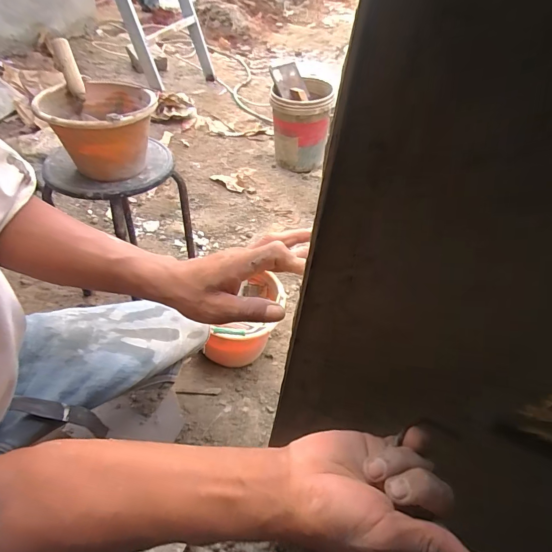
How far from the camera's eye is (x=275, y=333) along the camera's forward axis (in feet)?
4.00

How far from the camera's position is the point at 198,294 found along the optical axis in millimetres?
350

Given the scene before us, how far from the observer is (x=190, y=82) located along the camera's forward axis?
2557mm

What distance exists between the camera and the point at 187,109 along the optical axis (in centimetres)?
210.5

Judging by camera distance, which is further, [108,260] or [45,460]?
[108,260]

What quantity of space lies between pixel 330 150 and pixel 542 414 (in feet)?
1.01

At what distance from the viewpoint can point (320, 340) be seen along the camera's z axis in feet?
1.17

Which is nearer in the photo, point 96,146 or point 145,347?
point 145,347

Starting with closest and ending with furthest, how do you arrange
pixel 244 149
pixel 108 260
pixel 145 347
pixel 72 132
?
1. pixel 108 260
2. pixel 145 347
3. pixel 72 132
4. pixel 244 149

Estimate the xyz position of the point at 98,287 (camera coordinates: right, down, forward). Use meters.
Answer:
(-0.199, 0.013, 0.411)

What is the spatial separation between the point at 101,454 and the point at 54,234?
0.23 metres

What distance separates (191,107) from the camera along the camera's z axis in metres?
2.10

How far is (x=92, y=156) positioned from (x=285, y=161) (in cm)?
126.1

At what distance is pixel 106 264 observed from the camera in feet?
1.25

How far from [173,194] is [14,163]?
4.172 ft

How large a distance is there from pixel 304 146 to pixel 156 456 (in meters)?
1.72

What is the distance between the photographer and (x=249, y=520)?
0.830 feet

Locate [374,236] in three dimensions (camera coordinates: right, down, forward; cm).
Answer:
(6.8, -2.7, 25.2)

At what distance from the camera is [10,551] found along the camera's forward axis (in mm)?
264

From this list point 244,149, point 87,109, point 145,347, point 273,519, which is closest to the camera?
point 273,519

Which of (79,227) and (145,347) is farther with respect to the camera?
(145,347)

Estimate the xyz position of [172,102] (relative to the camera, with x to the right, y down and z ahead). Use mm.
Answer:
(-589, -990, 2094)

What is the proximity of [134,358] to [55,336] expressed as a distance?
0.384 feet
